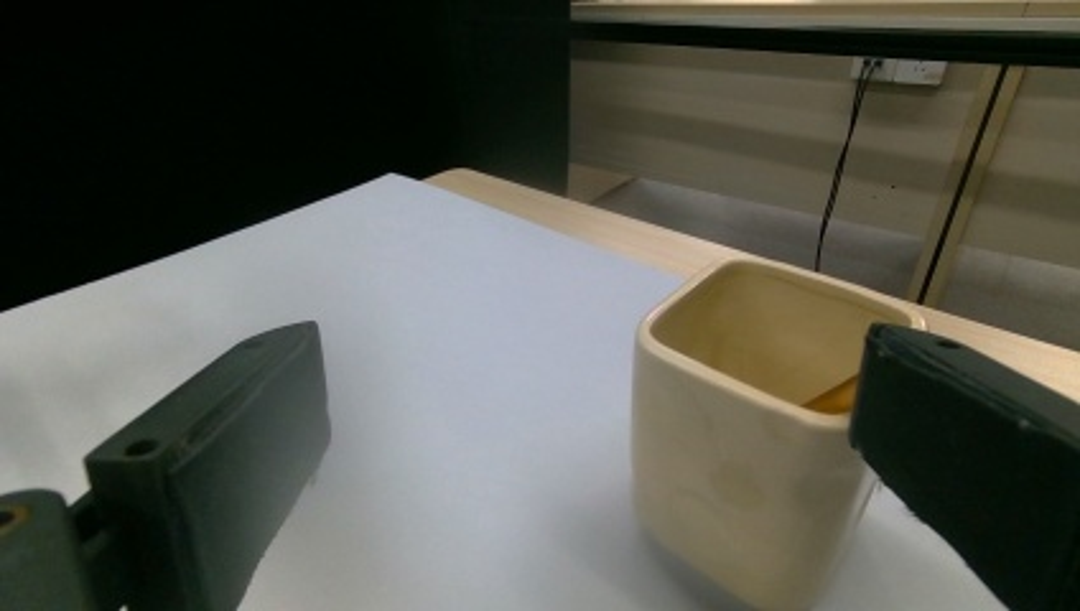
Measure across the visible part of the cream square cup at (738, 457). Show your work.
Actual size ≈ 12.9 cm
Endpoints: (701, 573), (799, 270)
Size in the image = √((799 − 701)² + (573 − 270)²) = 318 px
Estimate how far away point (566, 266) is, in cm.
46.3
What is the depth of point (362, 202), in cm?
61.8
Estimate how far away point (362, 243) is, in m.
0.531
